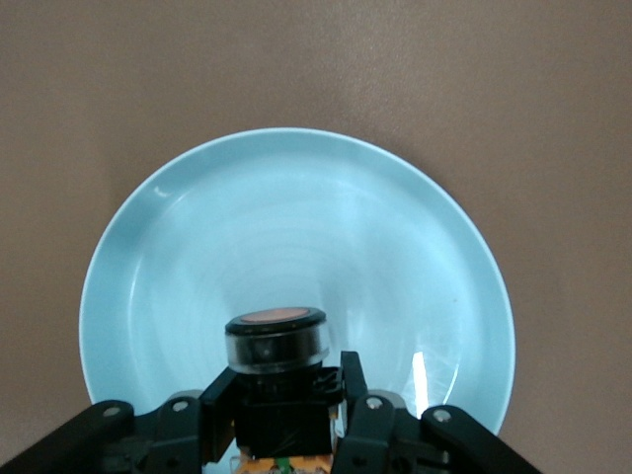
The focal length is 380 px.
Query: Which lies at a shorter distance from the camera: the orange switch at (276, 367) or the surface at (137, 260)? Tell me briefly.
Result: The orange switch at (276, 367).
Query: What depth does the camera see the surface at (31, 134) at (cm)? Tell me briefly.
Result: Its depth is about 18.0 cm.
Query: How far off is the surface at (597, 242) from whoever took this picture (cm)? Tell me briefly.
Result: It's 16.2 cm away.
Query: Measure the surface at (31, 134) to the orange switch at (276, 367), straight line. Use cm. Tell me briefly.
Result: About 16.4 cm.
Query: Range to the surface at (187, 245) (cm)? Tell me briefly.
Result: Roughly 17.5 cm from the viewpoint.
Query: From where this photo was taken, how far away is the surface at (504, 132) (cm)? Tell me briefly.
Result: Around 16.0 cm.
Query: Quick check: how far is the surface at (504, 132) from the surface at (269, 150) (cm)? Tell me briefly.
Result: Around 9.9 cm.
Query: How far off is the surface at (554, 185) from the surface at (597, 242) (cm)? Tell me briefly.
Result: The distance is about 3.1 cm.
